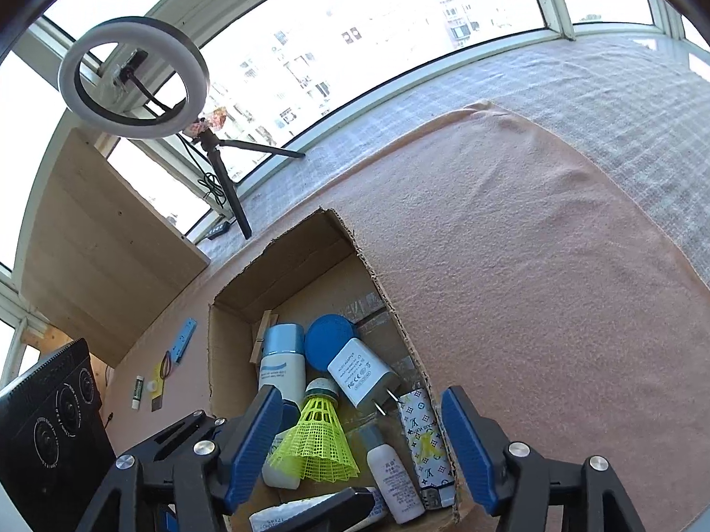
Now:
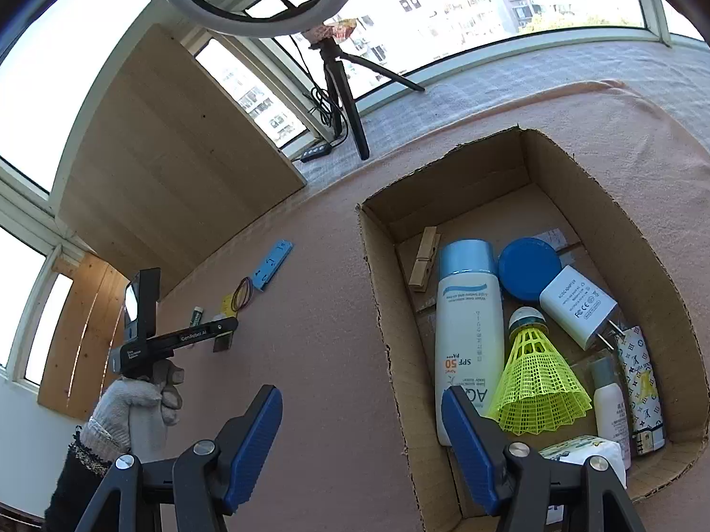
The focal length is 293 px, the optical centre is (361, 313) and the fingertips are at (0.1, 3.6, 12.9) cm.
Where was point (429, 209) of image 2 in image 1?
[271, 291]
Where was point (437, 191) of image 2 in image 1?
[273, 277]
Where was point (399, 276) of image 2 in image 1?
[248, 354]
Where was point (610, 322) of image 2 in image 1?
[384, 389]
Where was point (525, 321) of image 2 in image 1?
[310, 392]
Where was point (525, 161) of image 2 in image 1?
[341, 235]
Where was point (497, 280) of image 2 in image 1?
[301, 357]
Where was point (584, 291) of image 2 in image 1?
[359, 363]
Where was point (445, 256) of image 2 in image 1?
[267, 339]
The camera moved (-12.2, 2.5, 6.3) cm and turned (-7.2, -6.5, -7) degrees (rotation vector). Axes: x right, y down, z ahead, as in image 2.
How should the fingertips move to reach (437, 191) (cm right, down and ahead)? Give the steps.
In image 1: (273, 277)
Lens distortion: too large to triangulate
Depth ≈ 23.2 cm
Right of the camera ≈ 6.6 cm
Down from the camera ≈ -10.5 cm
From the fingertips = (right, down, depth) − fingertips = (6.6, -10.5, 23.2) − (0.1, 3.6, 12.9) = (6.5, -14.1, 10.3) cm
Is that point where the fingertips would close? no
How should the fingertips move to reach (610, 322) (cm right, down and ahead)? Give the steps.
In image 1: (384, 389)
Lens distortion: too large to triangulate
Depth ≈ 13.5 cm
Right of the camera ≈ 15.7 cm
Down from the camera ≈ 0.6 cm
From the fingertips = (right, down, depth) − fingertips = (15.7, 0.6, 13.5) − (0.1, 3.6, 12.9) = (15.6, -3.0, 0.6) cm
Is that point where the fingertips would close? no
